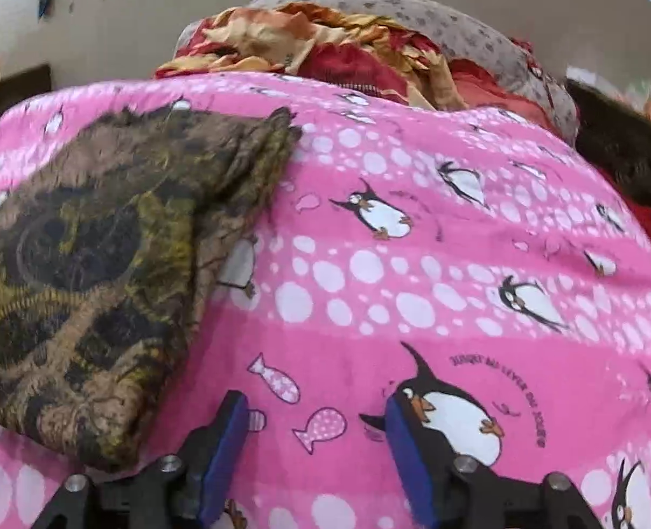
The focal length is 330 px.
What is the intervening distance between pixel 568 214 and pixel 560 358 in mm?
193

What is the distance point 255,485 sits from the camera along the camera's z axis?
0.268 feet

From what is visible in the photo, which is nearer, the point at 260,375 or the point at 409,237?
the point at 260,375

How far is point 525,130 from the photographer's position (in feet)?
1.312

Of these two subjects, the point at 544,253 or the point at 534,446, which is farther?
the point at 544,253

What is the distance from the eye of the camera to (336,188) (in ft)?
0.724

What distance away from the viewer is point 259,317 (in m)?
0.135

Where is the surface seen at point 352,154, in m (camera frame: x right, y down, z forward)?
(0.022, -0.087, 0.249)

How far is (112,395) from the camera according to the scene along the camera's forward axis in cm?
7.4

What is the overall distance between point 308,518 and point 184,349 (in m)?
0.071

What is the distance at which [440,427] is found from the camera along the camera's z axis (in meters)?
0.100

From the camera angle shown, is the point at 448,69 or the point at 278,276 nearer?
the point at 278,276

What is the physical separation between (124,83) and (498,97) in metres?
0.860

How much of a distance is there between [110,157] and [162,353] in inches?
7.40

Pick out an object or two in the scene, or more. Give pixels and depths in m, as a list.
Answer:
- bare sheet (436,298): 0.160 m

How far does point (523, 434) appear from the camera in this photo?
9.3 cm

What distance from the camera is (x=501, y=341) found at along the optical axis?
136 millimetres

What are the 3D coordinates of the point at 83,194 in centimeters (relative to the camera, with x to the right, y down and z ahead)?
(-13.9, -4.7, 15.2)
